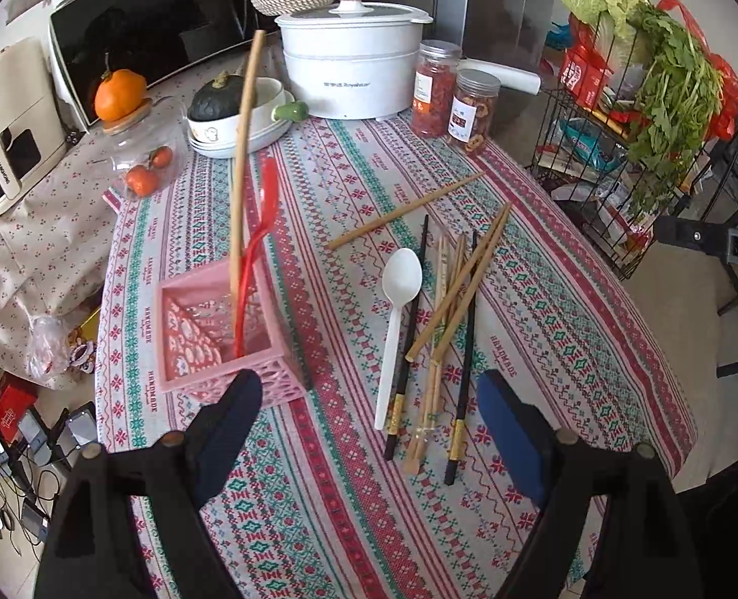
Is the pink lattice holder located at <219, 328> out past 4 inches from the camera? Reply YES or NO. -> YES
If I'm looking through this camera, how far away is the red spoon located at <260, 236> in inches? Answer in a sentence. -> It's 6.9 inches away.
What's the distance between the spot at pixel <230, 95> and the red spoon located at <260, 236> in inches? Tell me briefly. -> Estimated: 12.2 inches.
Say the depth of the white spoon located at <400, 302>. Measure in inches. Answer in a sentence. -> The depth is 10.7 inches.
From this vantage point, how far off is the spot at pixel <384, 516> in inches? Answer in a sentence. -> Its depth is about 7.4 inches.
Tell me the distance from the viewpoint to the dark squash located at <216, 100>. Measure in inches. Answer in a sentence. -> That's 12.8 inches.
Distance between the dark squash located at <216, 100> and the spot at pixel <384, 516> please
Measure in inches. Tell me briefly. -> Best guess: 19.6 inches.
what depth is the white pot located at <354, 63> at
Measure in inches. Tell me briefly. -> Somewhere near 13.3 inches.
